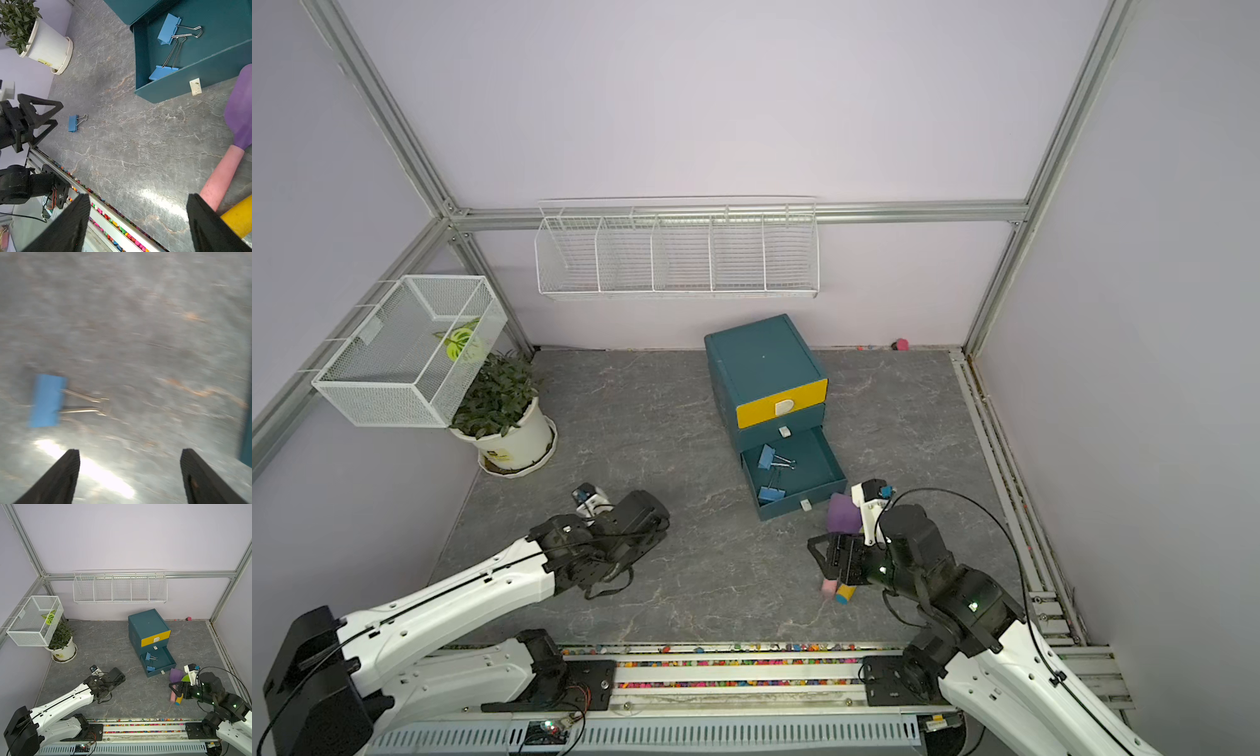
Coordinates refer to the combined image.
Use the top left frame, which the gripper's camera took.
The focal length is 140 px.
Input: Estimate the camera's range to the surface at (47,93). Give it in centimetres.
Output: 69.8 cm
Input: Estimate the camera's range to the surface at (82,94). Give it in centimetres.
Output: 46.9 cm
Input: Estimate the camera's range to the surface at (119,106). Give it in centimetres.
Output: 34.7 cm
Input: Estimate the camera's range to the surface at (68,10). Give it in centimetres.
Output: 70.9 cm
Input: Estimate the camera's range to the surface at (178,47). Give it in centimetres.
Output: 26.1 cm
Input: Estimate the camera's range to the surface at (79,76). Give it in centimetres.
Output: 50.9 cm
